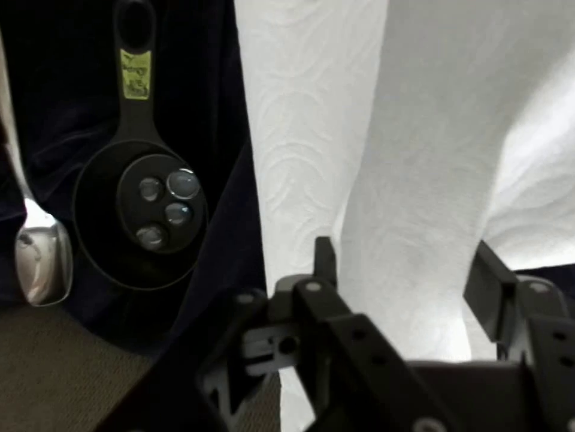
the point at (x=571, y=403)/the small black pan located at (x=136, y=277) farther from lens = The small black pan located at (x=136, y=277).
the napkin located at (x=427, y=150) depth = 6.9 in.
distance the napkin located at (x=427, y=150) to the metal spoon located at (x=44, y=264) = 10.2 in.
camera distance the metal spoon located at (x=44, y=264) minus the point at (x=451, y=99) = 5.2 in.
viewer distance to the point at (x=568, y=323) = 3.8 in.
front-most of the point at (x=138, y=118), the point at (x=109, y=294) = The point at (x=138, y=118).
spatial distance the point at (x=121, y=261) to the small black pan located at (x=136, y=277) = 0.6 in.
